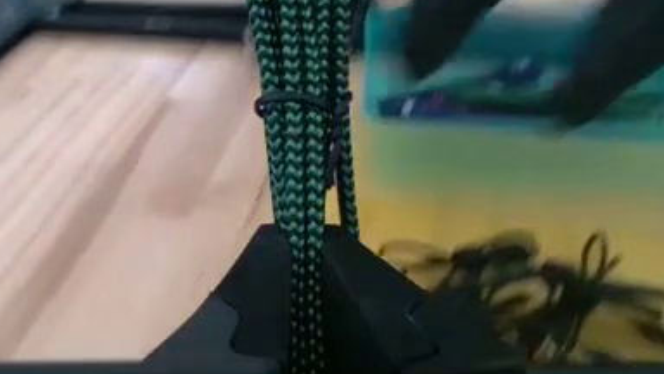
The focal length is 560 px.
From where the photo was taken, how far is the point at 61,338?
13.91 inches

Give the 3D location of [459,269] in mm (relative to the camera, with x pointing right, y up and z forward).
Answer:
(80, -52, 377)

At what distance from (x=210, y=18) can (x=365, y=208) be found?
1.242ft

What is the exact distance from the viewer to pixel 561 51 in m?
0.558

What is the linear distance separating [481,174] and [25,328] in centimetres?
33.9

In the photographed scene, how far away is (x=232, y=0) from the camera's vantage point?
699 millimetres

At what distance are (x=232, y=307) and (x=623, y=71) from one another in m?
0.083

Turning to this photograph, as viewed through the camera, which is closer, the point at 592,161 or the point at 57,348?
the point at 57,348

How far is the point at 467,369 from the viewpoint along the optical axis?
0.186ft

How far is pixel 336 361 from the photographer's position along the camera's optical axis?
0.281 feet

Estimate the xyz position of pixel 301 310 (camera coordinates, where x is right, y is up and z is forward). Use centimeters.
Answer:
(-0.5, -2.1, 9.6)

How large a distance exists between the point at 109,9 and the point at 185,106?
263 mm

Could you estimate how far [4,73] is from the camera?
0.611 meters

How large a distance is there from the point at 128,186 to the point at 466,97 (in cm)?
29.7

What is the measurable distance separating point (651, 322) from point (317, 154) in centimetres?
31.8

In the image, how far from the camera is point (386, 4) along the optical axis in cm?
68.2

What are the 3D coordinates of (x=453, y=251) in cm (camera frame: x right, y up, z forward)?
(8.0, -4.3, 39.6)

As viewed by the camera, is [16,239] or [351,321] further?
[16,239]

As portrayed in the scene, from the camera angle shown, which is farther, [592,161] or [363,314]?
[592,161]

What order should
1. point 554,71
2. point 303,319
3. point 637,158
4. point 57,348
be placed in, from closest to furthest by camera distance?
point 303,319, point 57,348, point 637,158, point 554,71

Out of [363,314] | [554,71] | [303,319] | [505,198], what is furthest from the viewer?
[554,71]

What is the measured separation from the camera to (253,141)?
50.7 centimetres

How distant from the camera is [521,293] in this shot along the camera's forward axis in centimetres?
35.5
